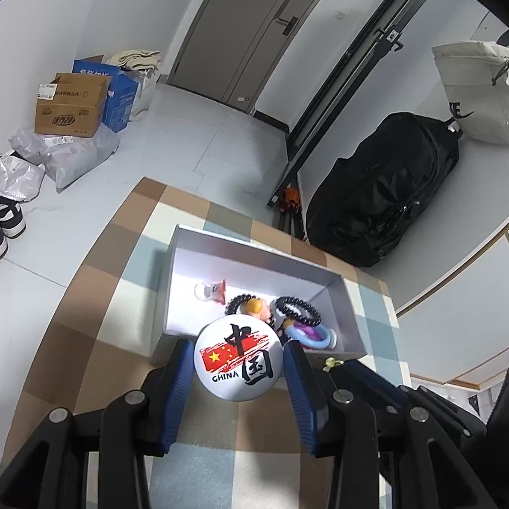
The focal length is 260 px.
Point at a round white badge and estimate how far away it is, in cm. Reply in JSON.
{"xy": [238, 353], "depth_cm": 11.8}
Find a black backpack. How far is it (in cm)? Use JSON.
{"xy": [374, 193], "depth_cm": 47.0}
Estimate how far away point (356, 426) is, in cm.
6.1
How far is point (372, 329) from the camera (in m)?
0.340
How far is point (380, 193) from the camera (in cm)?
46.2
